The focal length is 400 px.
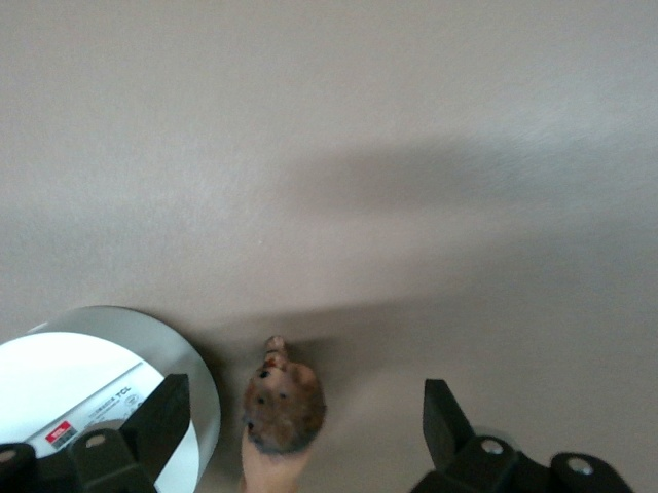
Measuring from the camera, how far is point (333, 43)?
187mm

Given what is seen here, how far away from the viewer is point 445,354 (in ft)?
0.70

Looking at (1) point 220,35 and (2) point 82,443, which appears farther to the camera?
(1) point 220,35

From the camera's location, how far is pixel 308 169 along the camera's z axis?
0.645 ft

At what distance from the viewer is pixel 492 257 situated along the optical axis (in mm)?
204

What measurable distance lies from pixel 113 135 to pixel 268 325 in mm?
122

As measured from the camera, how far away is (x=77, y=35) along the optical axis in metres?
0.18

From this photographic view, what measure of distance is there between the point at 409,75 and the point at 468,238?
0.09 m

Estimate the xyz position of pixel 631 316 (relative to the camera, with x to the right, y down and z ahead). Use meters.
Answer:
(0.160, 0.035, 0.210)

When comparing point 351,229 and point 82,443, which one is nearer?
point 82,443

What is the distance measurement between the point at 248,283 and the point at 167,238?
0.05m

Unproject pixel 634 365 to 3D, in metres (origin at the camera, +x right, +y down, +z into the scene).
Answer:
(0.164, 0.062, 0.215)

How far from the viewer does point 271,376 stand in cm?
14.9

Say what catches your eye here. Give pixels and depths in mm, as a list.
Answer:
- lion statue (283, 409): 145 mm
- white disc (92, 381): 179 mm

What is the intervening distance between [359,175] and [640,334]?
17.3 centimetres

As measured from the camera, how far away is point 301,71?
0.19 m

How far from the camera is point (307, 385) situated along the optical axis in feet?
0.50
